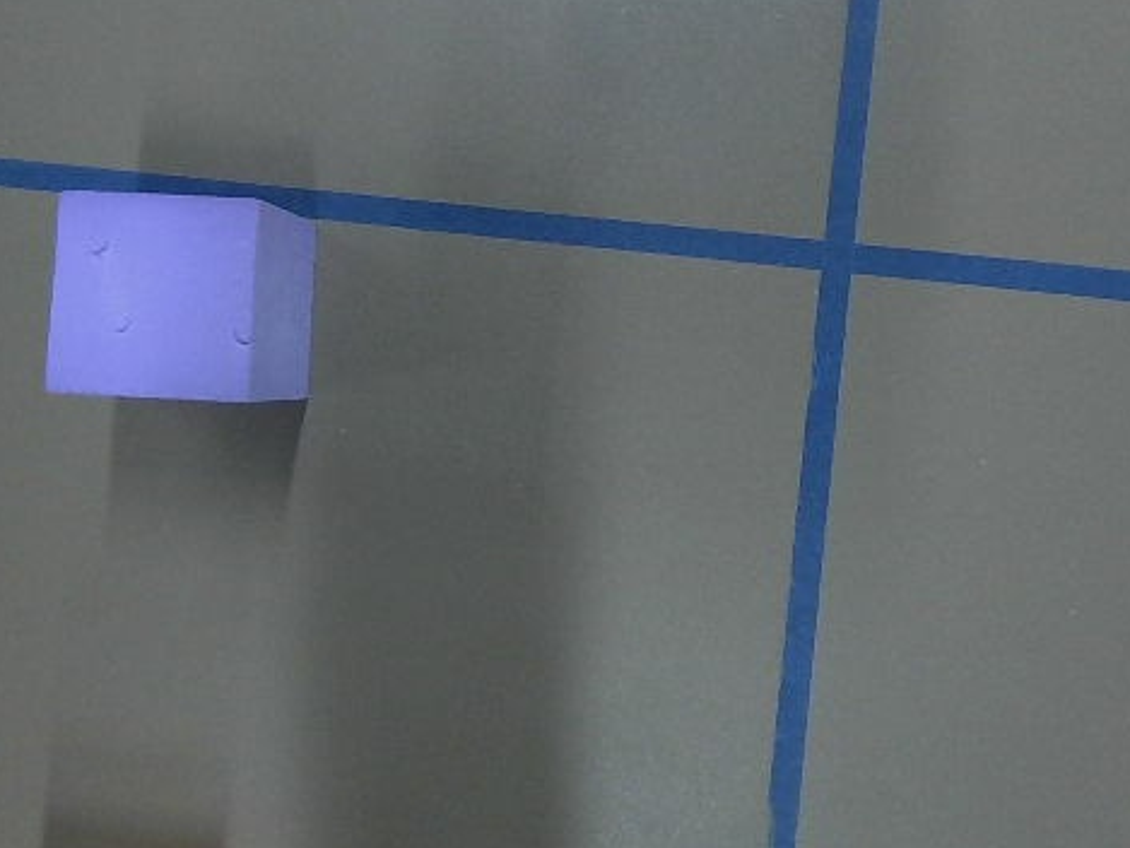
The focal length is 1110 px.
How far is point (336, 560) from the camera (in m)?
0.38
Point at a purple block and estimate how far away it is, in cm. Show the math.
Location: (181, 299)
Opposite edges: (53, 290), (310, 304)
Apparent span = √((310 - 53)² + (304 - 290)²) = 257 px
Actual span ≈ 7.9 cm
Distance from the camera = focal length × actual span / apparent span = 1110 × 7.9 / 257 = 34.1 cm
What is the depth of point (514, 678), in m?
0.38
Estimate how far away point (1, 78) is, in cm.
39.6
